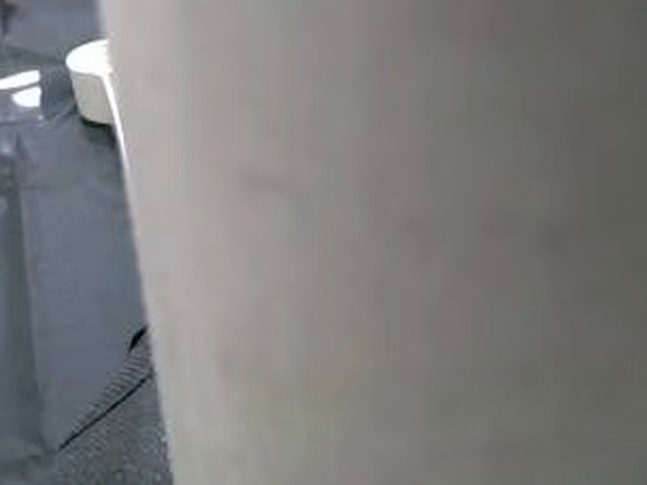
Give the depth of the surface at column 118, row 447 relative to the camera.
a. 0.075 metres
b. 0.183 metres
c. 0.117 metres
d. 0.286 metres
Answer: a
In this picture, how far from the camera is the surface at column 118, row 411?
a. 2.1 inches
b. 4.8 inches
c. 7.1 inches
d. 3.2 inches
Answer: d
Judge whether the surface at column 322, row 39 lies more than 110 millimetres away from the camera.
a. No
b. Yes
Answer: a
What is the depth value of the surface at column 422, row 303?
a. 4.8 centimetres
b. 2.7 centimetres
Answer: a
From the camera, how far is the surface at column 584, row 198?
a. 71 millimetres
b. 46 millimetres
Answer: b
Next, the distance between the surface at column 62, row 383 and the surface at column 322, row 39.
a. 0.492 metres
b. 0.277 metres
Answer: b
